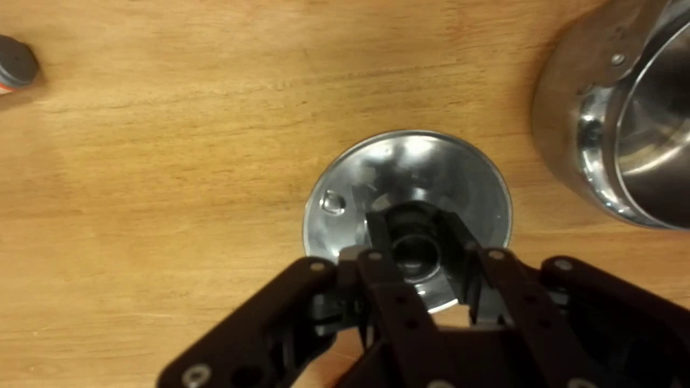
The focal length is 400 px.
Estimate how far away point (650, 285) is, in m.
0.259
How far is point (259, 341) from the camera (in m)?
0.088
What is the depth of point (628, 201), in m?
0.169
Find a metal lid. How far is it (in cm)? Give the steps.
Pixel: (18, 60)
Opposite edges: (19, 42), (19, 87)
Apparent size = 87 - 42 = 45 px
Physical size ≈ 2.4 cm
Distance = focal length × physical size / apparent size = 400 × 2.4 / 45 = 21.3 cm
